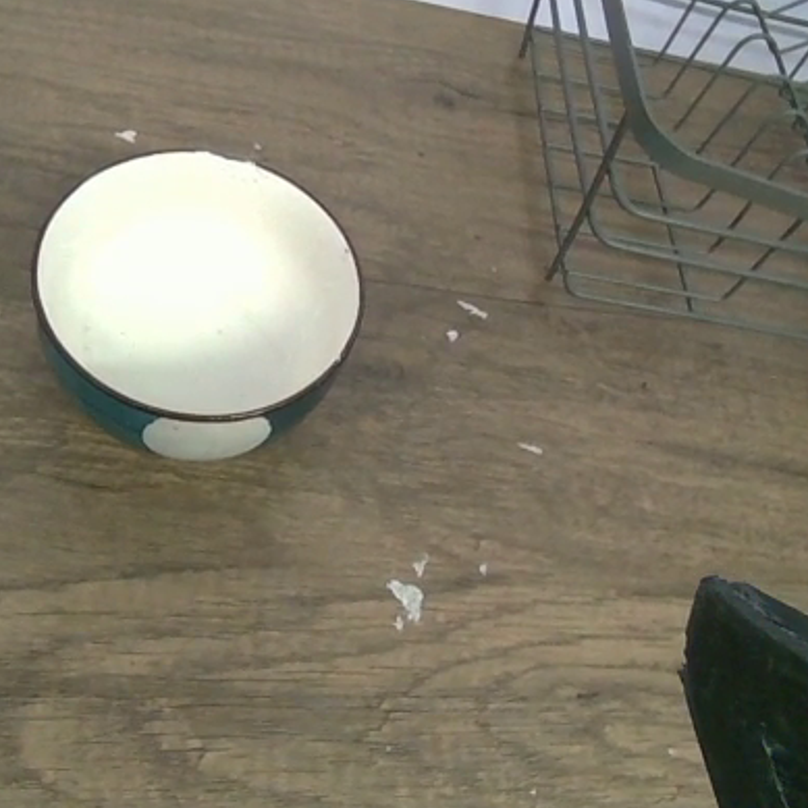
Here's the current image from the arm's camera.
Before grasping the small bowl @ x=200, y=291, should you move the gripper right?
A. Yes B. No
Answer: B
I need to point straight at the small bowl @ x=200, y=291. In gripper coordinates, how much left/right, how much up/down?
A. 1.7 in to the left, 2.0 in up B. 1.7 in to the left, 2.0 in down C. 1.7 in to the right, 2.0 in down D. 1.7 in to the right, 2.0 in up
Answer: B
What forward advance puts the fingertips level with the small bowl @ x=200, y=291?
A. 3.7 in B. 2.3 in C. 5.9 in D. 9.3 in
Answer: D
